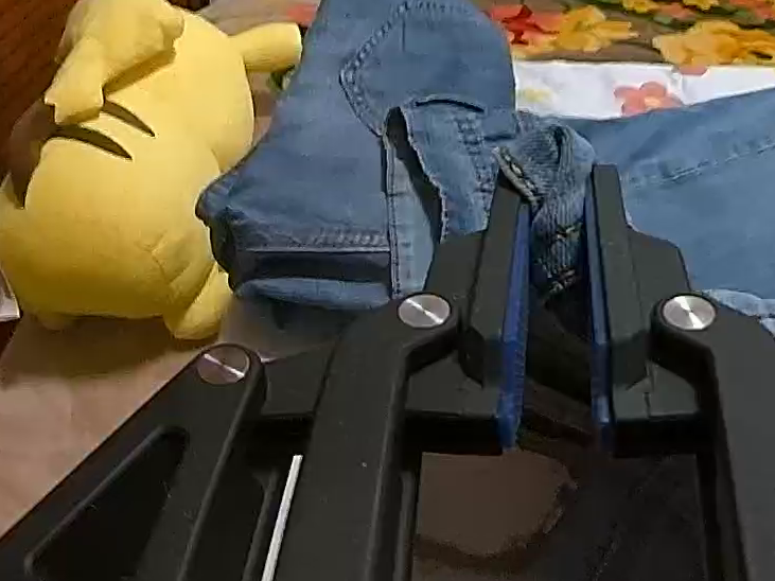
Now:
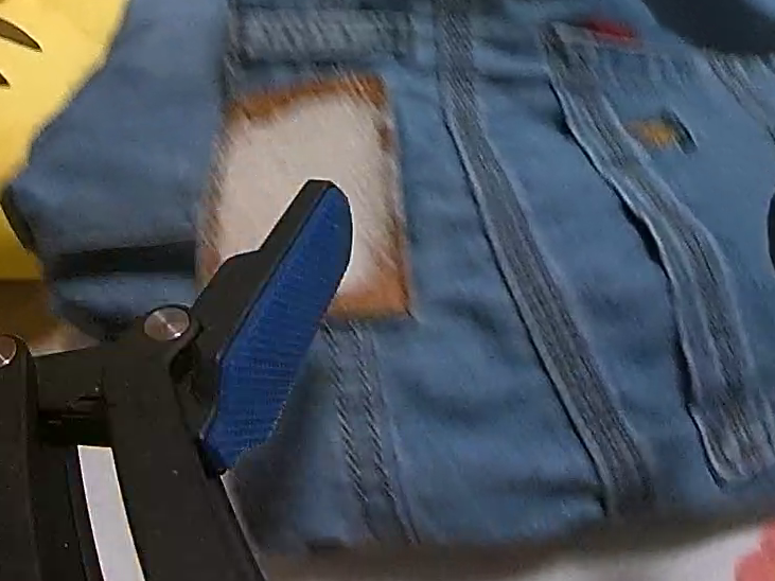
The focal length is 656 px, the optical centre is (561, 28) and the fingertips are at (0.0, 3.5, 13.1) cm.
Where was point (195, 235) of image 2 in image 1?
[390, 251]
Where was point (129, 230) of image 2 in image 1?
[312, 246]
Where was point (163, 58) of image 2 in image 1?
[317, 148]
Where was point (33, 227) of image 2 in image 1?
[237, 237]
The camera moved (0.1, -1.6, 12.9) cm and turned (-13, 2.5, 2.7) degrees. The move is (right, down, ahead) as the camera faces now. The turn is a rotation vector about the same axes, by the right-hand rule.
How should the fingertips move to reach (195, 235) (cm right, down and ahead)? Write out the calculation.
In image 1: (390, 251)
Lens distortion: too large to triangulate
Estimated depth ≈ 15.6 cm
Right of the camera ≈ -10.2 cm
Down from the camera ≈ 5.8 cm
From the fingertips = (right, down, depth) − fingertips = (-10.2, 5.8, 15.6) − (0.0, 3.5, 13.1) = (-10.2, 2.3, 2.5) cm
Would the fingertips close on that exact spot? no
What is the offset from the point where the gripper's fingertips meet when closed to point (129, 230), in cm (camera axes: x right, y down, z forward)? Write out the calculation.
In image 1: (312, 246)
Lens distortion: too large to triangulate
Estimated depth ≈ 14.9 cm
Right of the camera ≈ -12.1 cm
Down from the camera ≈ 5.7 cm
From the fingertips = (right, down, depth) − fingertips = (-12.1, 5.7, 14.9) − (0.0, 3.5, 13.1) = (-12.1, 2.2, 1.8) cm
Would the fingertips close on that exact spot? no
